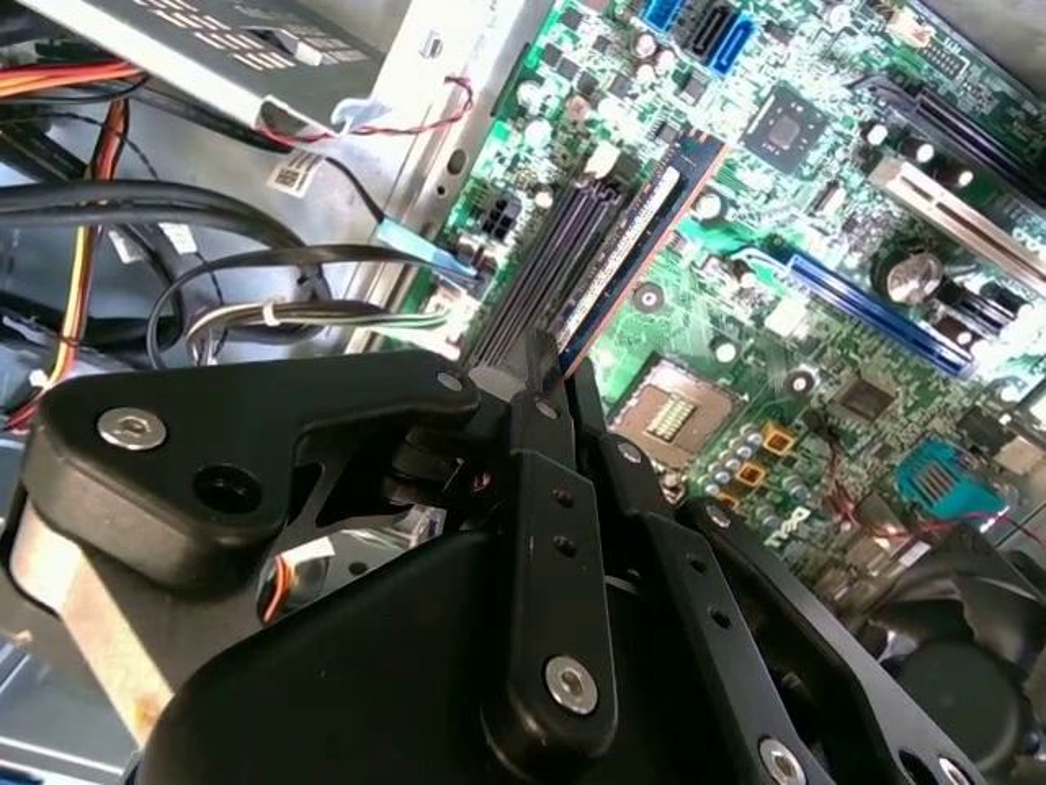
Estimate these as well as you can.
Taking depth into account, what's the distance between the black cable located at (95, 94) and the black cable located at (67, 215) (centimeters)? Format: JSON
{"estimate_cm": 5.4}
